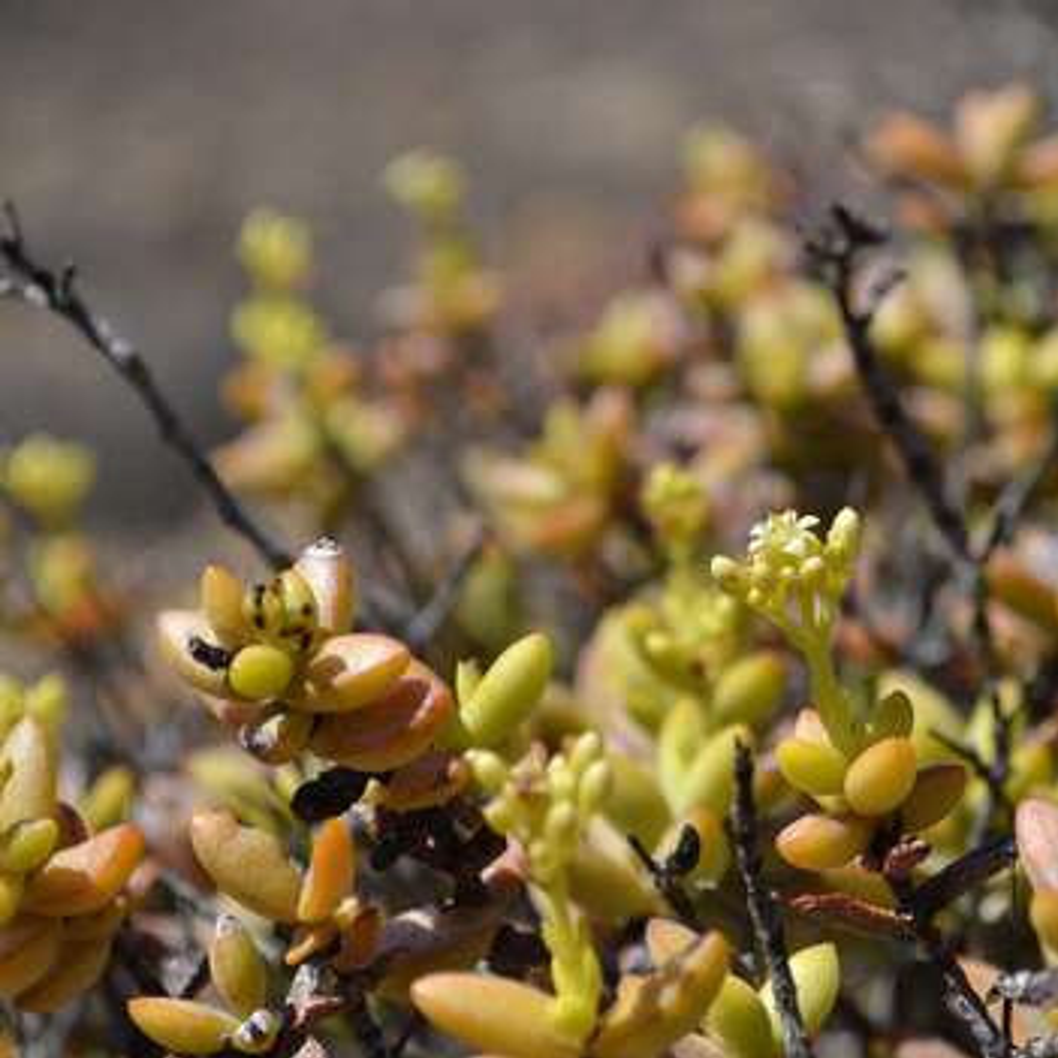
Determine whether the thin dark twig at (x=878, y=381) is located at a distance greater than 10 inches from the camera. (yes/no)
Yes
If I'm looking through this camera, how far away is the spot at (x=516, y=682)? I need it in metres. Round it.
0.32
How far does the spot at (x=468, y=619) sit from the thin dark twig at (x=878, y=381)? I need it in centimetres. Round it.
9
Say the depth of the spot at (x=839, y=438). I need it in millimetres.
470
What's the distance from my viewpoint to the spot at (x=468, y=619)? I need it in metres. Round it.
0.45
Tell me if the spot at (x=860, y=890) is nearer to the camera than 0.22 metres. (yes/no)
No
